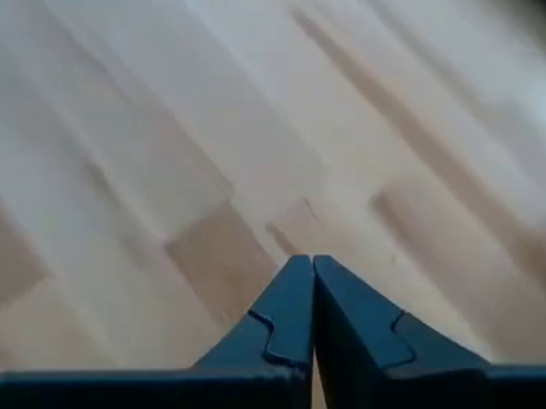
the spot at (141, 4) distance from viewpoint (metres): 0.247
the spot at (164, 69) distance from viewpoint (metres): 0.237
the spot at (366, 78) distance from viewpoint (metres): 0.252
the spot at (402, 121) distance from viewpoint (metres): 0.247
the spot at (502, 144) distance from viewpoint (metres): 0.251
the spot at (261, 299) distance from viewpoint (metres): 0.080
